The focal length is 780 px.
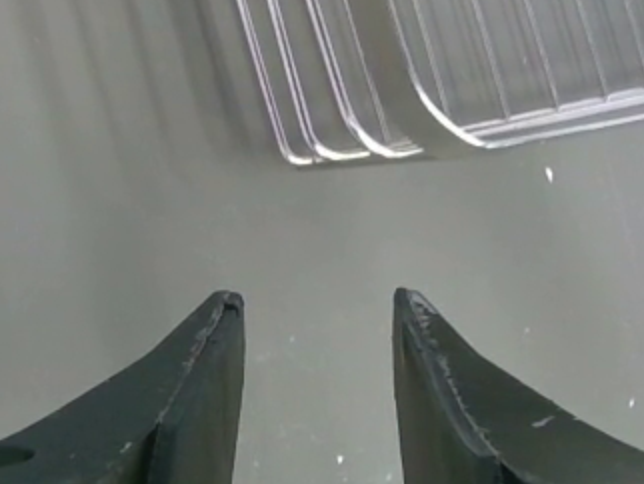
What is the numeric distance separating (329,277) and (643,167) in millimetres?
182

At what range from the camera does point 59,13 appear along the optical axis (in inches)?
9.77

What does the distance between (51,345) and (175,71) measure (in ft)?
0.326

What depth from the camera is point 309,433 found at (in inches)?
10.67

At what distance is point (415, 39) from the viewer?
0.316 m

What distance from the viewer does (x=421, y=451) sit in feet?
0.340

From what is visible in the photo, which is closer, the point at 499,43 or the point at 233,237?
the point at 233,237

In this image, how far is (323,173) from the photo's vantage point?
288mm

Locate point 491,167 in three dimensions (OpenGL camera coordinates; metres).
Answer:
(0.070, 0.031, -0.326)

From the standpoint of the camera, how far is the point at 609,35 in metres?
0.373

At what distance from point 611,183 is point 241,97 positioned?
184 millimetres

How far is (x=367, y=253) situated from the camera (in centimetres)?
29.2

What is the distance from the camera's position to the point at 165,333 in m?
0.252

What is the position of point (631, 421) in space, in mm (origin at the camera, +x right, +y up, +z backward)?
(135, -78, -345)

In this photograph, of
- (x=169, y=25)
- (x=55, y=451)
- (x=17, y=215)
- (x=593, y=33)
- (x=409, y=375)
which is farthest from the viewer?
(x=593, y=33)

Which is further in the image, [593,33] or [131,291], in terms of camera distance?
[593,33]

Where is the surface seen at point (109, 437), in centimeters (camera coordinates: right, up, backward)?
(-2.2, -2.0, -8.2)

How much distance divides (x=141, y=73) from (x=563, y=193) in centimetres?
19.0

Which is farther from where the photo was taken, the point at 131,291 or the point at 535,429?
the point at 131,291

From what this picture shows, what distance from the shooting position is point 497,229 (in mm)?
323

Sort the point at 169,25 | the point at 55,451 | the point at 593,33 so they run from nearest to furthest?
1. the point at 55,451
2. the point at 169,25
3. the point at 593,33

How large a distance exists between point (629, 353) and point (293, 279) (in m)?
0.169

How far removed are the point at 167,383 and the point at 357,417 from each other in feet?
0.622
